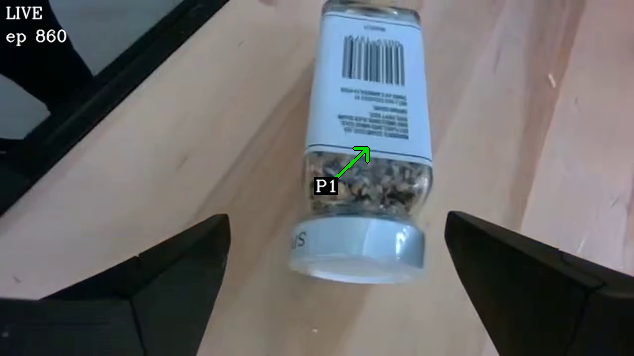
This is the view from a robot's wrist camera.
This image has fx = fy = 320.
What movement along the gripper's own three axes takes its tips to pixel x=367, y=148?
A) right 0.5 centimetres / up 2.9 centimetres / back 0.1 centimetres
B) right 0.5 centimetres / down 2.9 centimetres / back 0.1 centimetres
A
